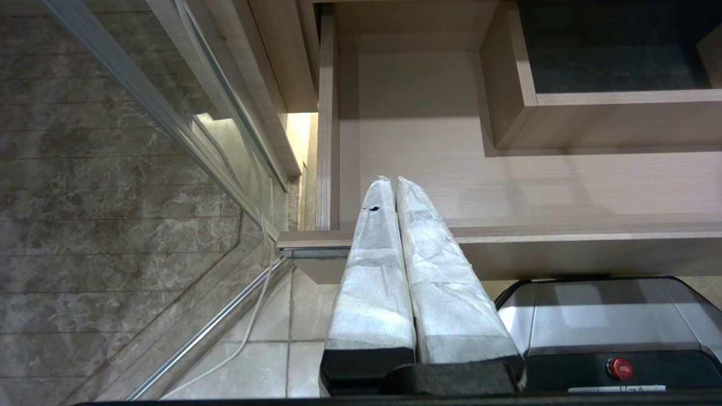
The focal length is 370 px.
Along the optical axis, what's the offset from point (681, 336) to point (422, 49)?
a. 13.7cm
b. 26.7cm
a
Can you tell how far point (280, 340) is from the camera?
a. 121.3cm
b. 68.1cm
b
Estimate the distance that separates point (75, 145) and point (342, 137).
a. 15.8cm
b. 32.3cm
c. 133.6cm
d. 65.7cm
d
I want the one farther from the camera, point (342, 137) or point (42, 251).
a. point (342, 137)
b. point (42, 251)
b
